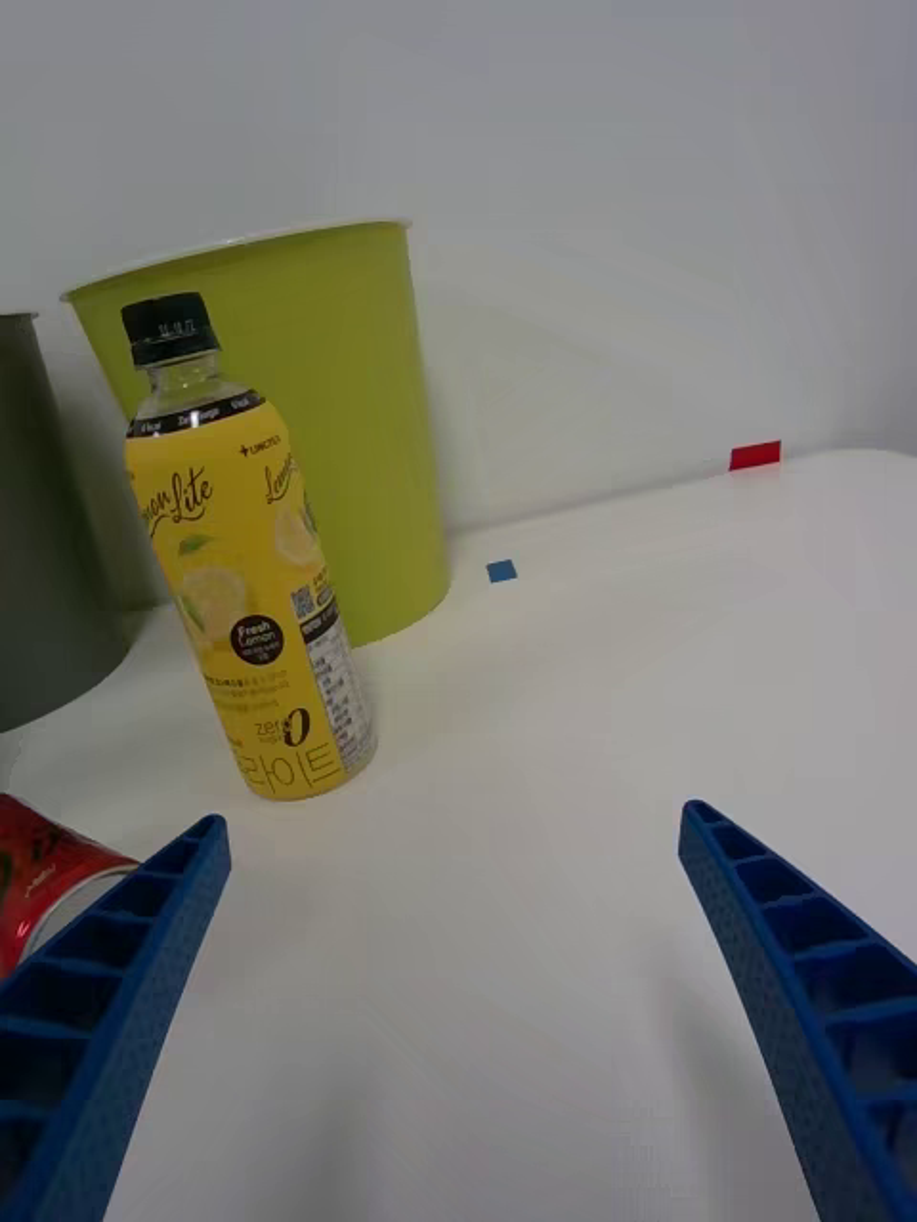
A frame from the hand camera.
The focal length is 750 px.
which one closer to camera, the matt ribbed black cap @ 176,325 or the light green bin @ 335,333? matt ribbed black cap
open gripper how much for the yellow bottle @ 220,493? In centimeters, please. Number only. 6.0
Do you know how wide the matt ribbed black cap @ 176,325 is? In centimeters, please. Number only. 2.8
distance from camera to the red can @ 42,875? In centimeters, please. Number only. 22.9
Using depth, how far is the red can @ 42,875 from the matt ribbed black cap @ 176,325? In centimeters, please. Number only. 18.7
